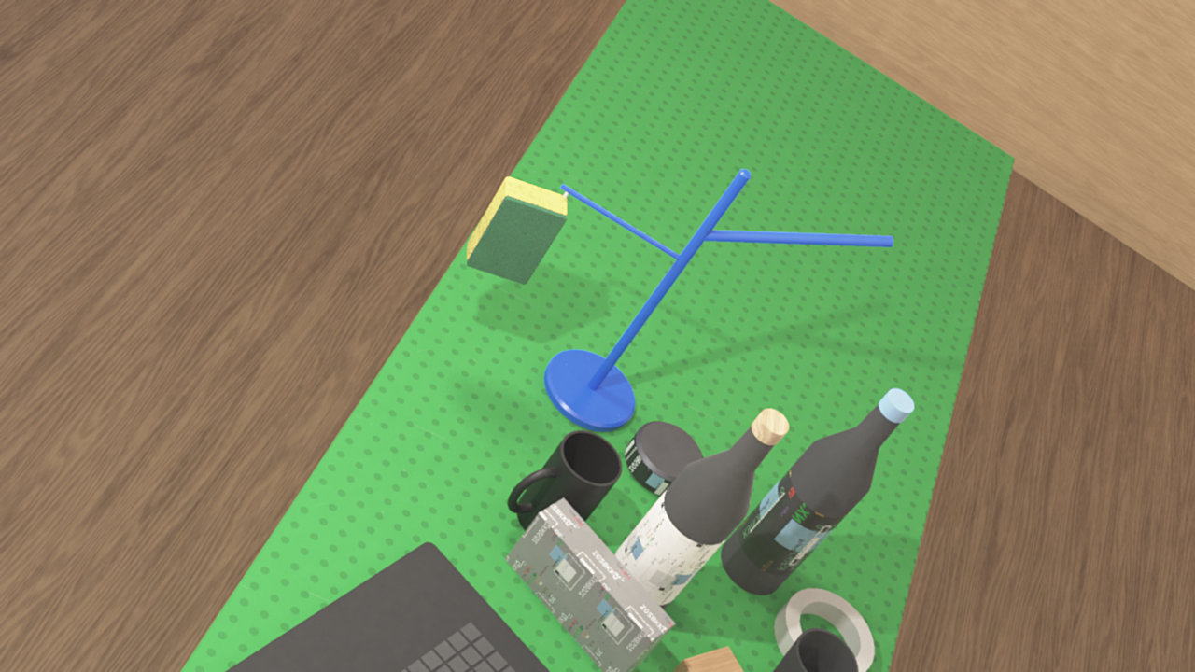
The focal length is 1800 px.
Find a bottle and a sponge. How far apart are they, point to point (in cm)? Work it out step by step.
Bottle: at (698, 512), depth ≈ 172.0 cm
Sponge: at (516, 231), depth ≈ 180.9 cm
Difference in the image plane ≈ 32.7 cm
Depth difference = 180.9 − 172.0 = 8.9 cm
Straight-line distance = √(difference in the image plane² + depth difference²) = √(32.7² + 8.9²) = 33.9 cm
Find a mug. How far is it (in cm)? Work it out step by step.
Pixel: (569, 478)
Opposite edges: (524, 529), (610, 444)
Apparent size = √((610 − 524)² + (529 − 444)²) = 121 px
Physical size ≈ 12.6 cm
Distance from the camera = focal length × physical size / apparent size = 1800 × 12.6 / 121 = 187.4 cm
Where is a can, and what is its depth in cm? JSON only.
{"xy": [660, 455], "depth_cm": 197.3}
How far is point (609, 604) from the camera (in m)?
1.749
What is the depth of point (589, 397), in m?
2.013
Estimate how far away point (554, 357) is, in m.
2.031
